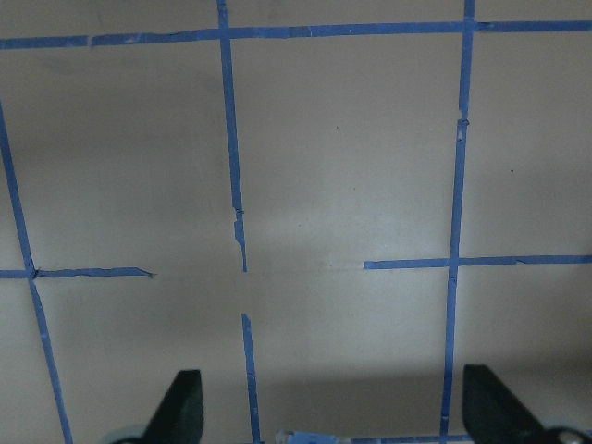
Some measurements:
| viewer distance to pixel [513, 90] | 17.1 in |
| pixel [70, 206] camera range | 18.2 in |
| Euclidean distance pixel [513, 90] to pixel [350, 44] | 6.8 in |
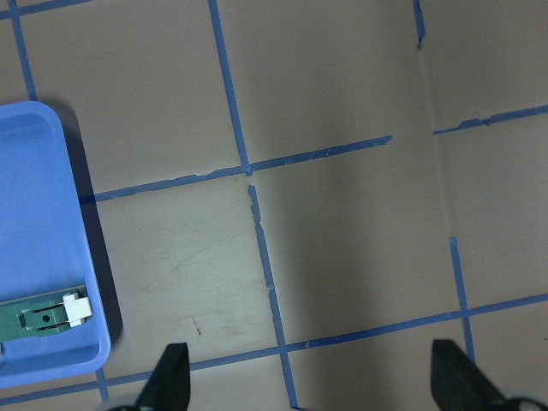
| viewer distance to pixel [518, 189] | 19.7 in |
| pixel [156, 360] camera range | 20.2 in |
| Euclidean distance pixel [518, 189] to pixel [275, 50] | 13.8 in |
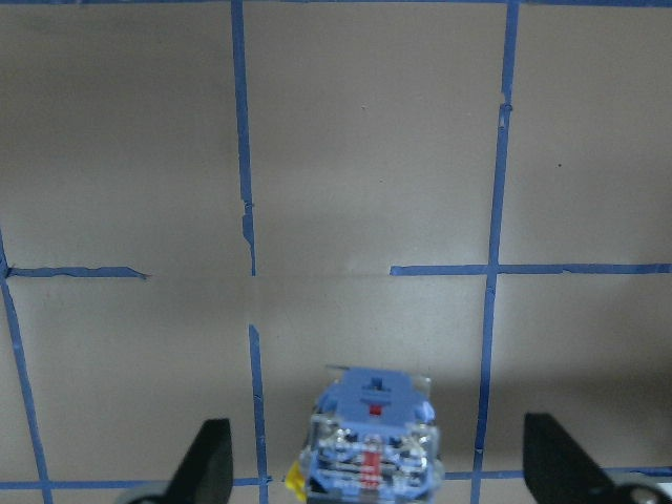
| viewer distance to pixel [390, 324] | 19.4 in |
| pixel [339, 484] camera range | 5.7 in |
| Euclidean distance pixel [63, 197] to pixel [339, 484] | 16.4 in |
